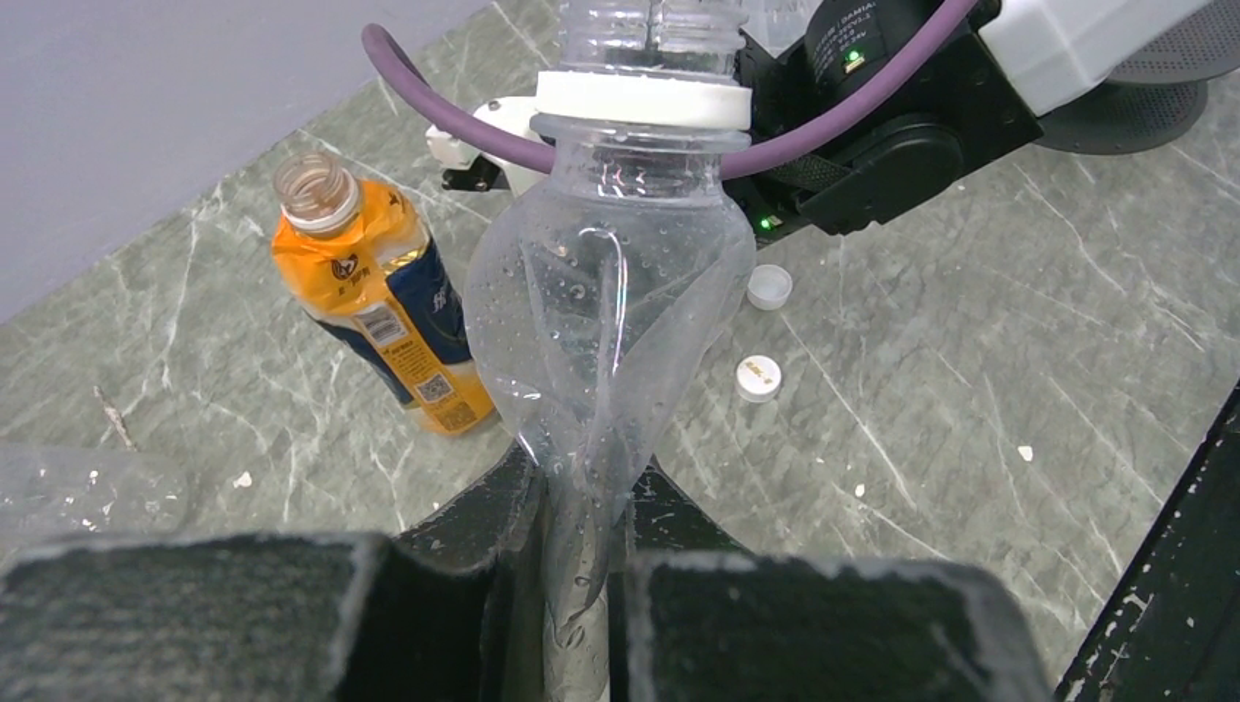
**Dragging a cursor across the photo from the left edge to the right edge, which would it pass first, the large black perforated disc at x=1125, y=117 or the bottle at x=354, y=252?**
the bottle

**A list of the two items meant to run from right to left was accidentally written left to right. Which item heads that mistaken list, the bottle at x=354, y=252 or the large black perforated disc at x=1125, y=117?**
the bottle

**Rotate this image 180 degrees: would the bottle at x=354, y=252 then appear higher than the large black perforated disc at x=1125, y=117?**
yes

